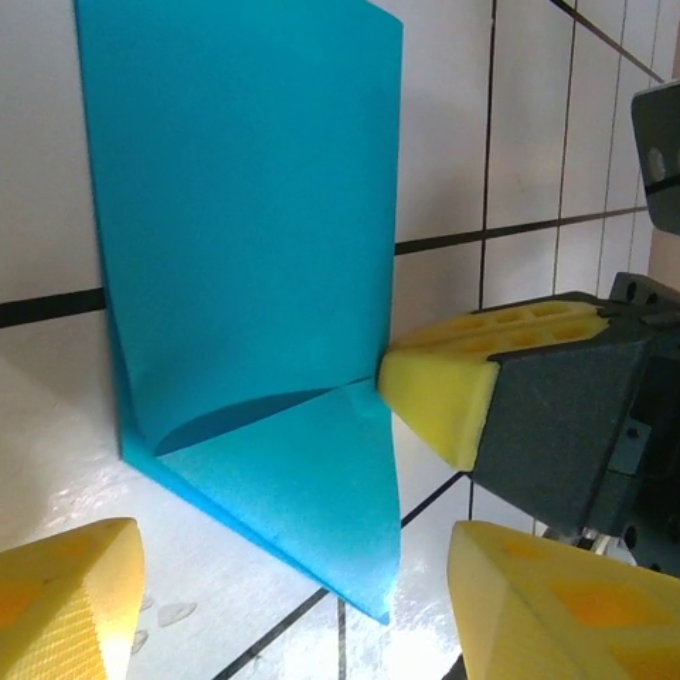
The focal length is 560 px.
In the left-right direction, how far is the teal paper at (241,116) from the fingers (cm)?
Left: 1 cm.
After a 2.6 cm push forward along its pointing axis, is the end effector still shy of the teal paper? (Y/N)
Y.
